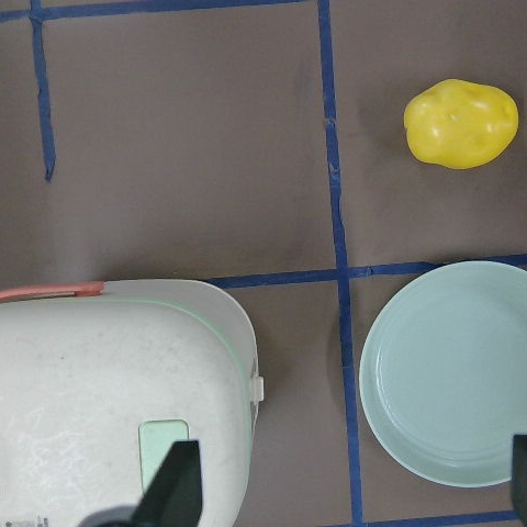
Please say if the green plate at [474, 357] is on the left or right of the tool.
Answer: right
How far is the green plate at [474, 357] in front of your fingers, counting only the direction they point, in millimetres? Just the number.
Answer: 292
